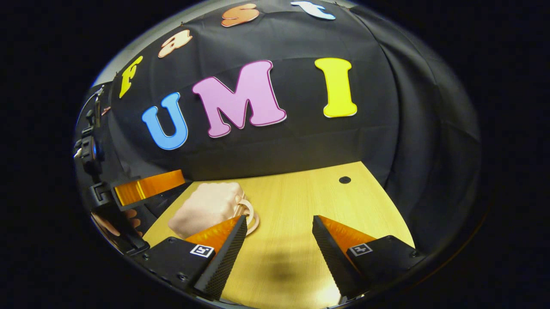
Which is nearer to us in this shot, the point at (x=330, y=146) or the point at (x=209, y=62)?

the point at (x=209, y=62)

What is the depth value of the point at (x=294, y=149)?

625 mm

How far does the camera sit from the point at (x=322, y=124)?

549 mm

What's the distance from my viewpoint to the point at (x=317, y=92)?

471 mm

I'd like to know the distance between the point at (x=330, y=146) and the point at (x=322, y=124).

136 mm

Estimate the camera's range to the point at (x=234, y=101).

490 mm

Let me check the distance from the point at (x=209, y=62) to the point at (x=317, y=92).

476 mm

